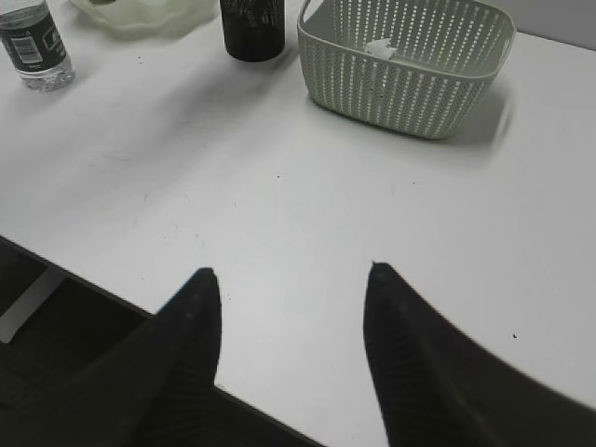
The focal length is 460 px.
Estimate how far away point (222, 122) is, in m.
0.497
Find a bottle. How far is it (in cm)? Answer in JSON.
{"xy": [33, 42], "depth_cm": 47.7}
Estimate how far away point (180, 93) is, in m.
0.527
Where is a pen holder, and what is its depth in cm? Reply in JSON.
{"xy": [252, 27], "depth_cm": 54.0}
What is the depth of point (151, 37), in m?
0.595
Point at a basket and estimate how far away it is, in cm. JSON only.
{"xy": [409, 88], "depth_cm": 43.2}
